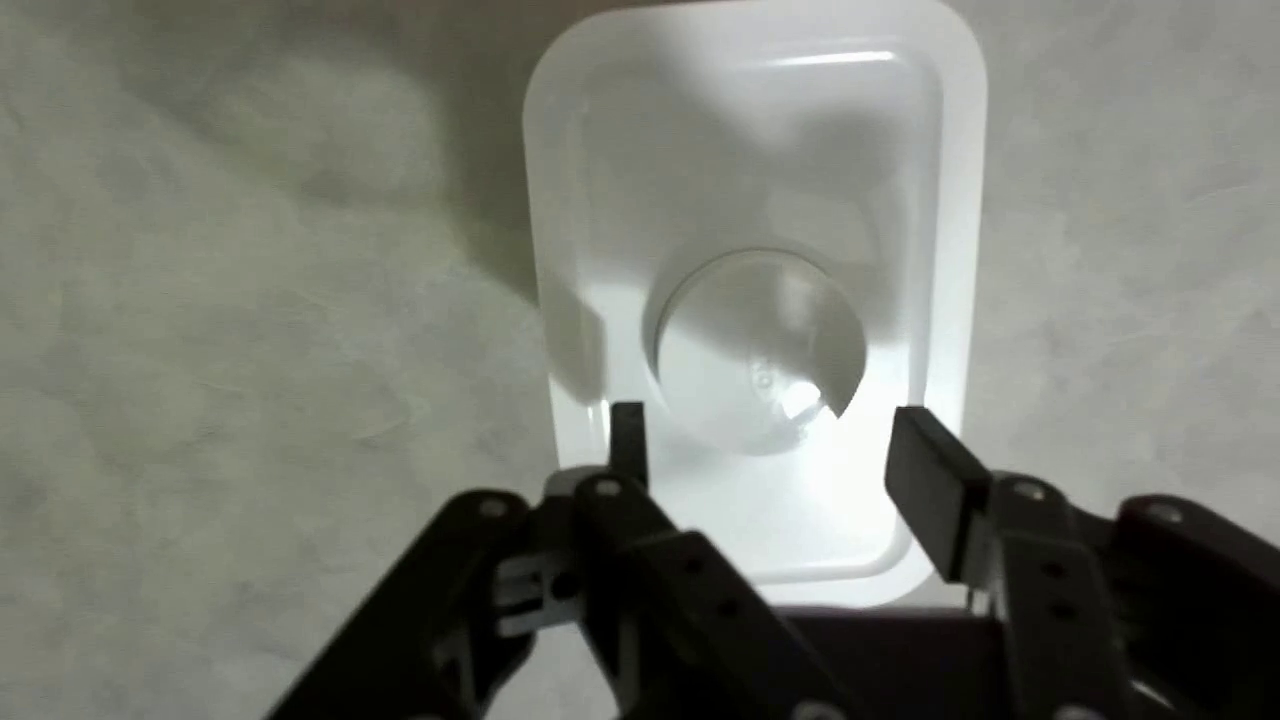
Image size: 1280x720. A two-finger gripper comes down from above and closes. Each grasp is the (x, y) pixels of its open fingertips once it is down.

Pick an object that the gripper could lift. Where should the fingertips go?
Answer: [[600, 366], [906, 364]]

